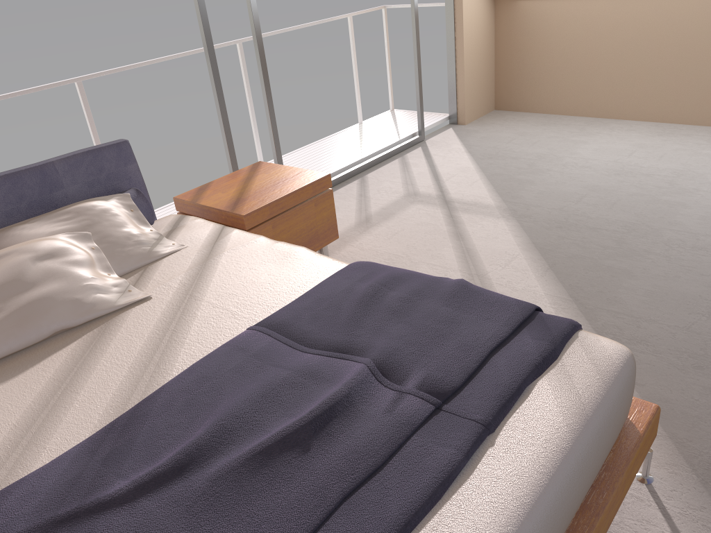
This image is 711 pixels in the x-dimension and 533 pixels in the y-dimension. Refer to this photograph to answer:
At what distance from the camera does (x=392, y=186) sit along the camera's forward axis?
15.2 feet

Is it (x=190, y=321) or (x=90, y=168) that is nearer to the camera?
(x=190, y=321)

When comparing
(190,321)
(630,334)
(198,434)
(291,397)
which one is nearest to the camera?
(198,434)

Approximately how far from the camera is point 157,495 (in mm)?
1362

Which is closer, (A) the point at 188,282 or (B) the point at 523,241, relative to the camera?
(A) the point at 188,282

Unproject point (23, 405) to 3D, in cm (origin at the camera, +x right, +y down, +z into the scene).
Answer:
(-95, 40, 176)

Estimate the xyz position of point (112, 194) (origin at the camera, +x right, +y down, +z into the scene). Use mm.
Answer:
(-1127, -334, 2860)

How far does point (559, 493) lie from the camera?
1.36m

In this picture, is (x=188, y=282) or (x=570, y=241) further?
(x=570, y=241)

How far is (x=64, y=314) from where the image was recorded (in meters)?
2.08

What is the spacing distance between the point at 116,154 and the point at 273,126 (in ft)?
4.89

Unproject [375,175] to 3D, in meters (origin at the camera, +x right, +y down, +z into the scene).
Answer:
(0.16, -0.72, 4.87)

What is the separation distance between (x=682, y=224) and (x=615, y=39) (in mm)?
2409

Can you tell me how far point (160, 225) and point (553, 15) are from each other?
168 inches

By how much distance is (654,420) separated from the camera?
1.83m

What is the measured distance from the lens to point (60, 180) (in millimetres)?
2679

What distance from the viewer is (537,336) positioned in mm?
1769

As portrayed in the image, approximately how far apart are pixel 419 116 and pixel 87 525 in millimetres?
4688

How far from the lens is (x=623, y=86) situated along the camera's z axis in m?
5.38

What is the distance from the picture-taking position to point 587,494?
5.26 feet

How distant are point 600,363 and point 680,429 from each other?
30.5 inches

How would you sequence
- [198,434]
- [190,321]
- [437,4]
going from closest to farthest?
[198,434] < [190,321] < [437,4]

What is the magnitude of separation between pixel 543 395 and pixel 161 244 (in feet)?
5.67
